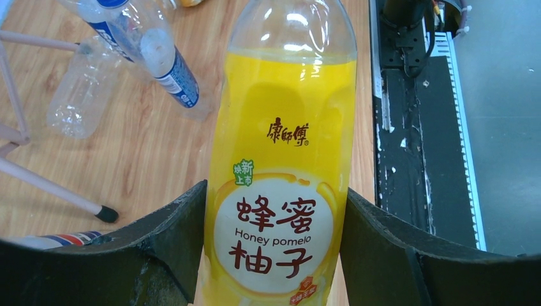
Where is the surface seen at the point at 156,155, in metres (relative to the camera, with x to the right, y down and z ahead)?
(-0.183, 0.000, 0.423)

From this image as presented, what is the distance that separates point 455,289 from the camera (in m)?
0.054

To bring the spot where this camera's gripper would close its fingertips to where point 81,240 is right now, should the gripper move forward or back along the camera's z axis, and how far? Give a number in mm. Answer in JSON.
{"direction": "forward", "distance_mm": 129}

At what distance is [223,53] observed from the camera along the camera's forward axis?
47.4cm

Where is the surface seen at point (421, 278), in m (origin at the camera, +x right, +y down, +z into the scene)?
(0.032, 0.027, 0.061)

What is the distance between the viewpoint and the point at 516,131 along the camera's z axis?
1.278 ft

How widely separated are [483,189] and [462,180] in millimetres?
28

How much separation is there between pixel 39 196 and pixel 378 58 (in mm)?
574

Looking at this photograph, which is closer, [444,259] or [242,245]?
[444,259]

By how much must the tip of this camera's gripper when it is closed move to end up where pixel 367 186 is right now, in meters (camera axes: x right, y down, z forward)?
(0.130, 0.026, 0.235)

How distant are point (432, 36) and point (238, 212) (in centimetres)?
48.9

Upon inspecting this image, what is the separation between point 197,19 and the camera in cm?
50.3

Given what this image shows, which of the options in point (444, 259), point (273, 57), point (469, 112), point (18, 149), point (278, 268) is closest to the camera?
point (444, 259)

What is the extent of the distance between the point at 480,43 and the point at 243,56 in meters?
0.515

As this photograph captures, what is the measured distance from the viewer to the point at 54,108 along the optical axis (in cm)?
37.1

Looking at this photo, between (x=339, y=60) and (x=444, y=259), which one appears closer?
(x=444, y=259)

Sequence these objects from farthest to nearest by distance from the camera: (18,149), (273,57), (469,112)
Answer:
1. (18,149)
2. (469,112)
3. (273,57)

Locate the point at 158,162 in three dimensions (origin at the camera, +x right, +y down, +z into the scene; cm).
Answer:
(-17.8, 1.0, 41.9)

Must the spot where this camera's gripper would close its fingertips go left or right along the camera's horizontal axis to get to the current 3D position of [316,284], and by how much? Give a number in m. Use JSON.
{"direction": "right", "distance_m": 0.018}

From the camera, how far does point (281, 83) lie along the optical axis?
0.083 metres

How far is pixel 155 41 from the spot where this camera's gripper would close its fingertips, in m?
0.220

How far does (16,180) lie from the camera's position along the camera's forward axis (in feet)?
1.406

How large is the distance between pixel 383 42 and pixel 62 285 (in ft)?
1.651

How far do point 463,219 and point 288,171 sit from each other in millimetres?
369

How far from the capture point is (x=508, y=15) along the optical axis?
0.452 m

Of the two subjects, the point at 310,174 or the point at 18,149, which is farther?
the point at 18,149

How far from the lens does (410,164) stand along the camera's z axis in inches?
15.27
